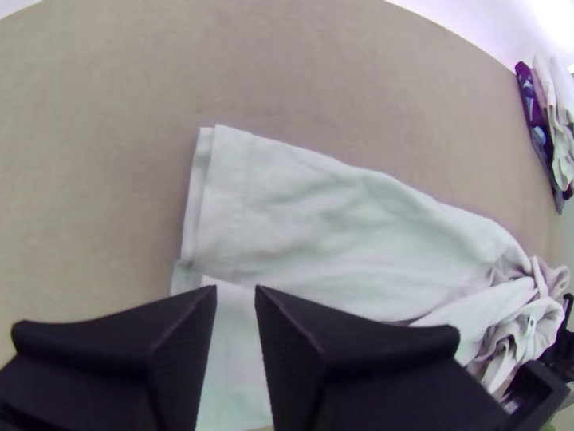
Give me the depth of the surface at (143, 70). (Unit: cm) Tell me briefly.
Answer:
Seen from the camera, the surface at (143, 70) lies at a depth of 13.1 centimeters.
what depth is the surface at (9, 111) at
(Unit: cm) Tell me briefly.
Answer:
In this image, the depth of the surface at (9, 111) is roughly 9.5 centimeters.
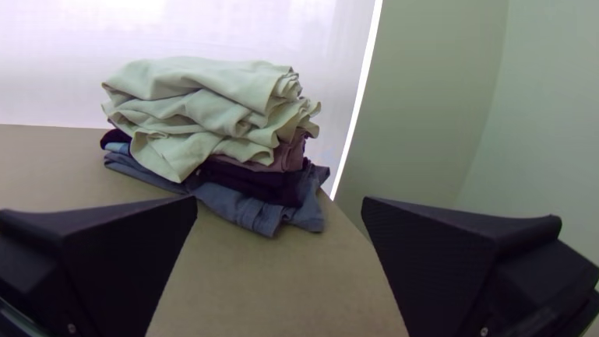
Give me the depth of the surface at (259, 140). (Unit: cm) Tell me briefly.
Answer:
Seen from the camera, the surface at (259, 140) lies at a depth of 28.5 centimeters.
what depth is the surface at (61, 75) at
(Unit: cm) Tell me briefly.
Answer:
In this image, the depth of the surface at (61, 75) is roughly 39.2 centimeters.
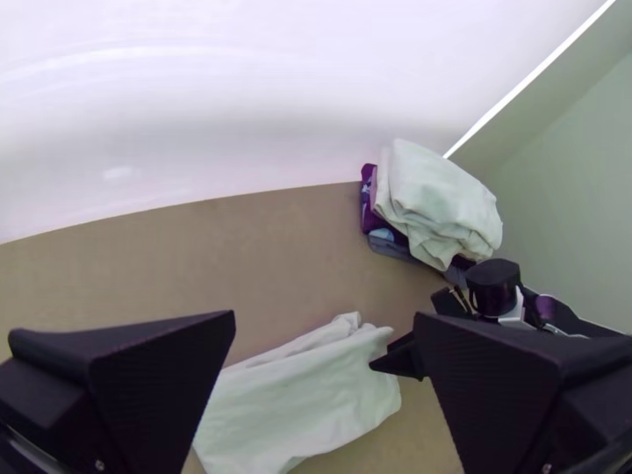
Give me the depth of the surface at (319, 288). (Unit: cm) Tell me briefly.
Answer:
Seen from the camera, the surface at (319, 288) lies at a depth of 48.6 centimeters.
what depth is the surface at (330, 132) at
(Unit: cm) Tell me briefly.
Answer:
In this image, the depth of the surface at (330, 132) is roughly 58.7 centimeters.
